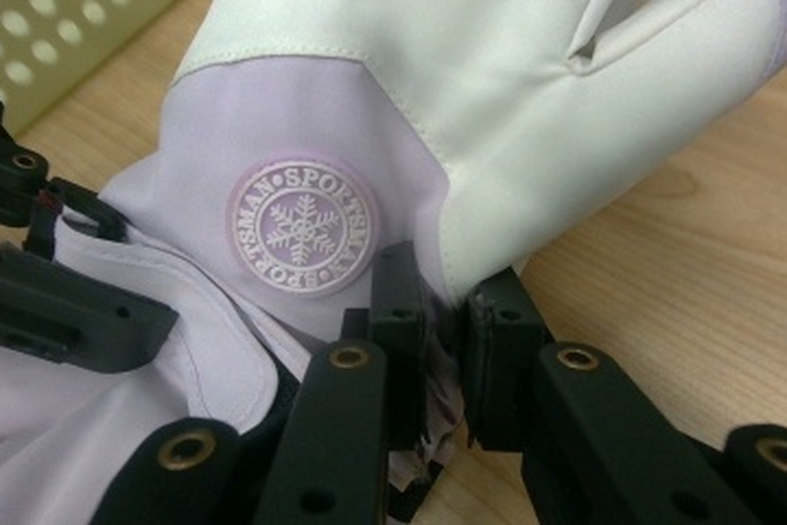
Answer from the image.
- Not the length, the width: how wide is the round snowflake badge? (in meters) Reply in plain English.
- To grasp the round snowflake badge, the gripper must open about 0.026 m.
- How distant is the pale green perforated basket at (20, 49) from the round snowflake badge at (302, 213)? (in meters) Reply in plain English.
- As the crow flies, the round snowflake badge at (302, 213) to the pale green perforated basket at (20, 49) is 0.215 m.
